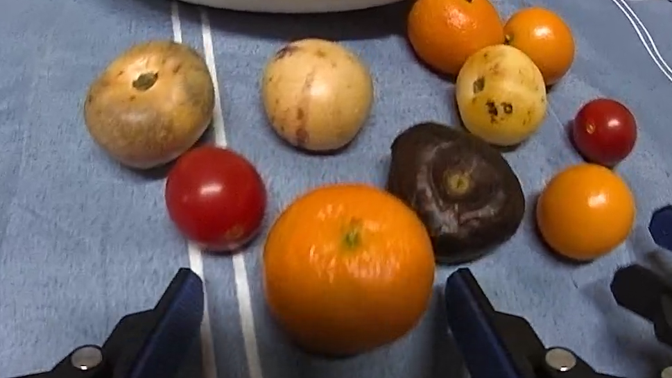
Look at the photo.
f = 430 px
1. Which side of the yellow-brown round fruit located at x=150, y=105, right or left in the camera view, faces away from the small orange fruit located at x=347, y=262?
Left.
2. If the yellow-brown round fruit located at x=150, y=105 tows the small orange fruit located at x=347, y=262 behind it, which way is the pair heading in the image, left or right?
Left.
